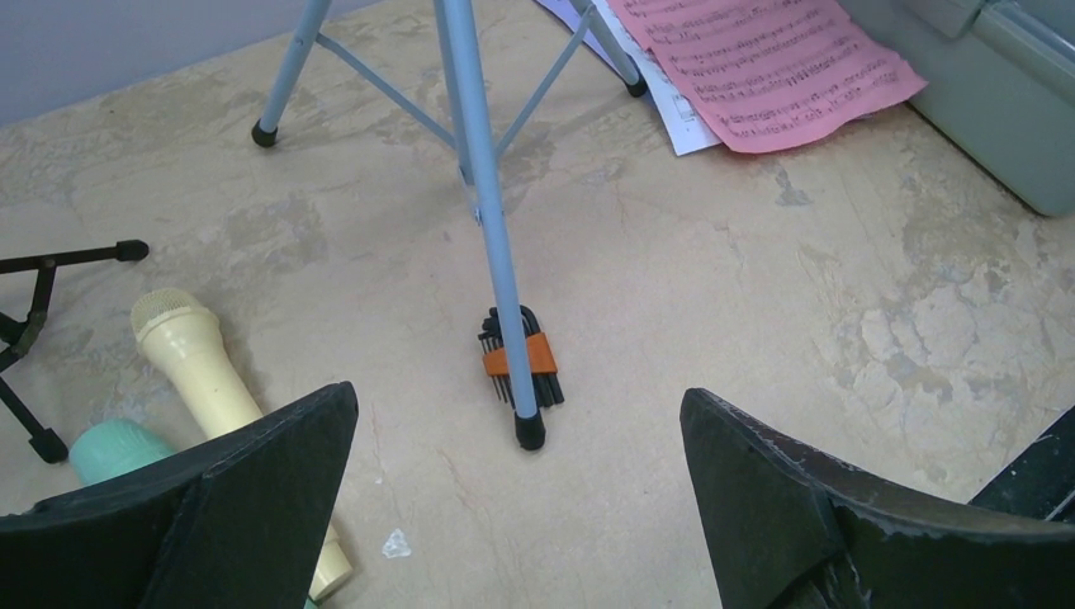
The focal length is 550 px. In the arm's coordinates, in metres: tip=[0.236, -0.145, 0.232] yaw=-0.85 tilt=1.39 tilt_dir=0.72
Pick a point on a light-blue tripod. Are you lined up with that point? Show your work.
Light-blue tripod: pixel (479, 151)
Going straight down, the gripper lands at: (531, 535)
Gap right in the image: about -0.026 m
Gap up in the image: about 0.160 m
Image right, in the arm's axes = (cos(yaw), sin(yaw)) = (cos(-0.85), sin(-0.85)) = (0.660, -0.751)
Image up, in the arm's axes = (-sin(yaw), cos(yaw)) = (0.751, 0.660)
Move = gap right * image right + gap up * image up = -0.026 * (0.660, -0.751) + 0.160 * (0.751, 0.660) = (0.103, 0.125) m
Goal = tip + move = (0.236, -0.145) + (0.103, 0.125) = (0.339, -0.020) m
Distance to move = sqrt(0.103^2 + 0.125^2) = 0.162 m
Lined up (within 0.02 m)? 0.162 >= 0.02, so no
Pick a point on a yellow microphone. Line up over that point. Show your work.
Yellow microphone: pixel (176, 326)
Going straight down, the gripper lands at: (531, 535)
Gap right in the image: about -0.234 m
Gap up in the image: about 0.119 m
Image right, in the arm's axes = (cos(yaw), sin(yaw)) = (cos(-0.85), sin(-0.85)) = (0.660, -0.751)
Image up, in the arm's axes = (-sin(yaw), cos(yaw)) = (0.751, 0.660)
Move = gap right * image right + gap up * image up = -0.234 * (0.660, -0.751) + 0.119 * (0.751, 0.660) = (-0.065, 0.254) m
Goal = tip + move = (0.236, -0.145) + (-0.065, 0.254) = (0.171, 0.109) m
Distance to move = sqrt((-0.065)^2 + 0.254^2) = 0.262 m
Already lined up (within 0.02 m)? 0.262 >= 0.02, so no
